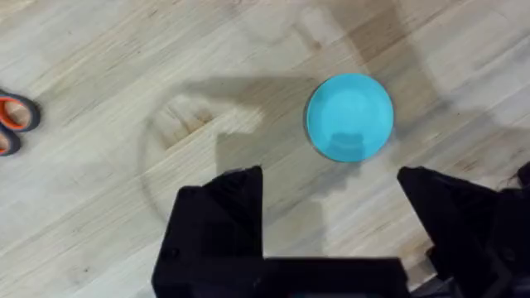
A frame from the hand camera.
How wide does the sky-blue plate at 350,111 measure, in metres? 0.115 metres
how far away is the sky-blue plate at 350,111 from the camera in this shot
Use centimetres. 39.5 centimetres
